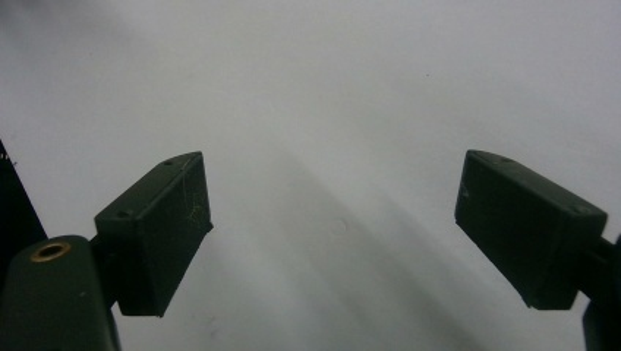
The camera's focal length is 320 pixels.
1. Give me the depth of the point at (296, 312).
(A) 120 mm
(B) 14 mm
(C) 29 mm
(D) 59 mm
A
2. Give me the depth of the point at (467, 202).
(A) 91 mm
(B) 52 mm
A
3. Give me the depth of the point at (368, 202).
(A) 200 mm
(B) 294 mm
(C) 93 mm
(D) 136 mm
D
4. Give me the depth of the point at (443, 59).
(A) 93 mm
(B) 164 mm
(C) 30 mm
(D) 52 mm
B
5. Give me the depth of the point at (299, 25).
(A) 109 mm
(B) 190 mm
B
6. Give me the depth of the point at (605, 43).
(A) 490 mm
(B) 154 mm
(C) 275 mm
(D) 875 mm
B
